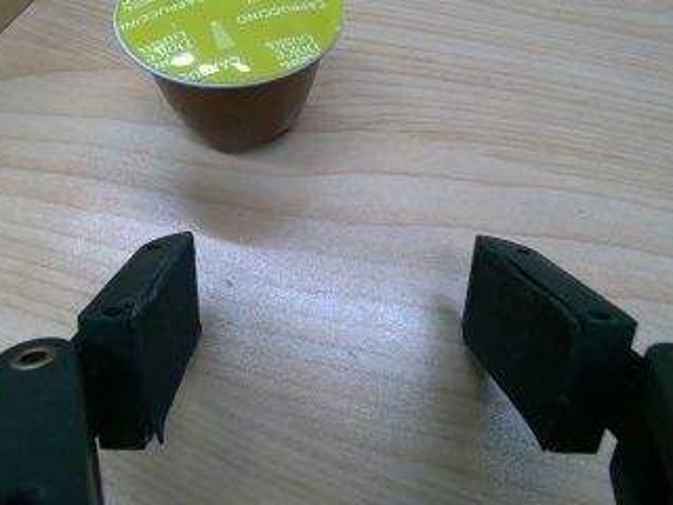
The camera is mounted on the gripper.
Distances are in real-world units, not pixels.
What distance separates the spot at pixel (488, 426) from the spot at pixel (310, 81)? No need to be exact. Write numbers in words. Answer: Ninety millimetres
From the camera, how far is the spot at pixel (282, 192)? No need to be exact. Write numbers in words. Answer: One hundred twenty-four millimetres
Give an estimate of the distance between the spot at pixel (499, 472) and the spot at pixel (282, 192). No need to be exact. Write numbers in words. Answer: Eighty-three millimetres
